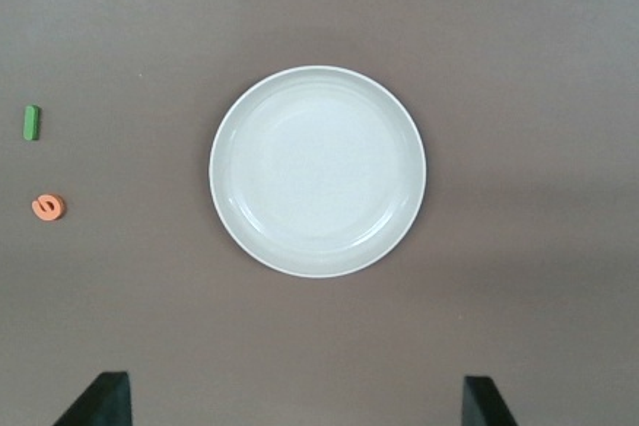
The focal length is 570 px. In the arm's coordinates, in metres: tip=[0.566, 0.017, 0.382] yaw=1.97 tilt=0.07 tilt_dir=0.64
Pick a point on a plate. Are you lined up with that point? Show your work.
Plate: pixel (317, 159)
Where the gripper would land: (317, 173)
Gap right in the picture ≈ 0.000 m
Gap up in the picture ≈ 0.014 m
Picture right, in the arm's axes = (cos(yaw), sin(yaw)) = (cos(1.97), sin(1.97)) = (-0.389, 0.921)
Picture up, in the arm's axes = (-sin(yaw), cos(yaw)) = (-0.921, -0.389)
Move = gap right × picture right + gap up × picture up = 0.000 × (-0.389, 0.921) + 0.014 × (-0.921, -0.389) = (-0.013, -0.005) m
Target = tip + move = (0.566, 0.017) + (-0.013, -0.005) = (0.553, 0.012) m
Distance to move = √((-0.013)² + (-0.005)²) = 0.014 m
Lined up (within 0.02 m)? 0.014 < 0.02, so yes
